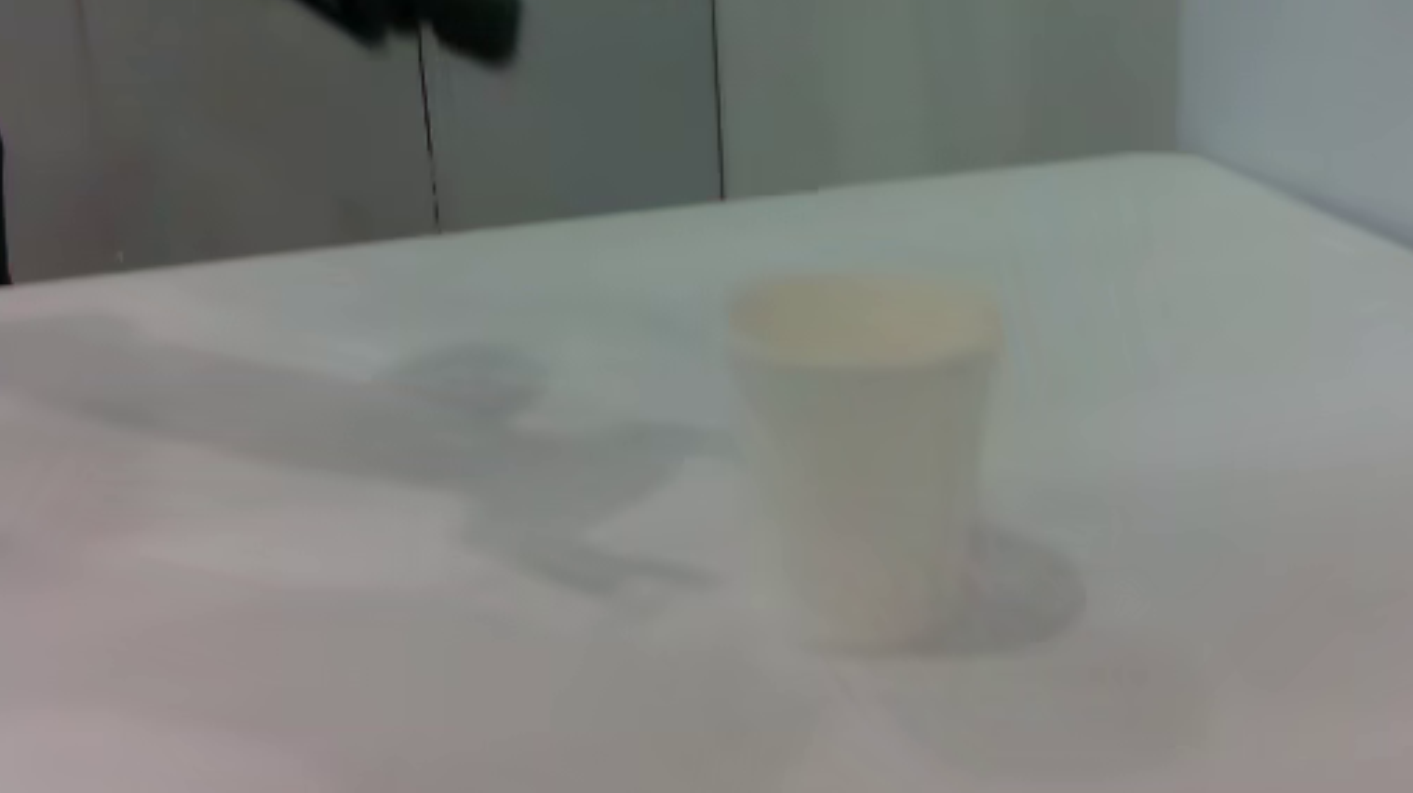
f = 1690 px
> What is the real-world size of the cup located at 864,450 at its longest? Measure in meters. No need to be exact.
0.10 m.
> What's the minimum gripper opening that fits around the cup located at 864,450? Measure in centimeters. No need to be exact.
6 cm.
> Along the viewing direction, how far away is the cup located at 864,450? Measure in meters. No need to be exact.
0.40 m.
